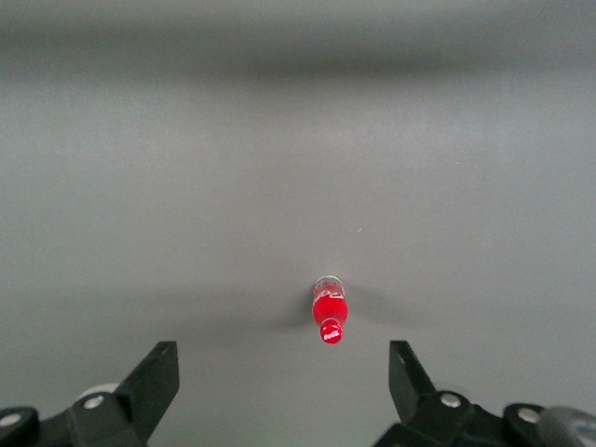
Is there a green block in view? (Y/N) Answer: N
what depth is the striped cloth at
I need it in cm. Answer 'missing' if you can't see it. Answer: missing
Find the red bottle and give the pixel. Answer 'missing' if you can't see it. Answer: 330,318
